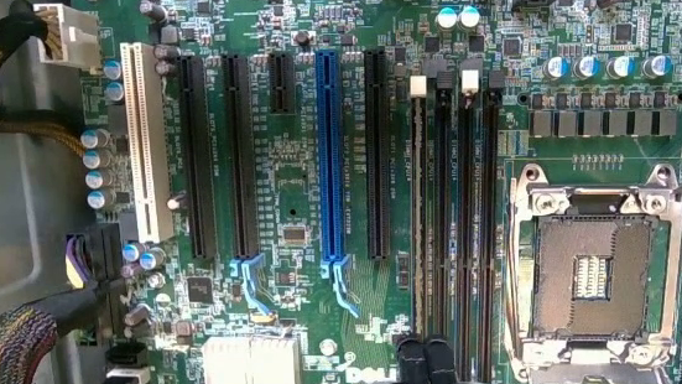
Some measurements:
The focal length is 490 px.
The thin strip sits 218 millimetres from the camera.
The breadth of the processor socket is about 74 millimetres.
The photo places the processor socket at a depth of 218 millimetres.
The real-world distance between the processor socket located at (593, 279) and the thin strip located at (420, 217) is approximately 83 millimetres.
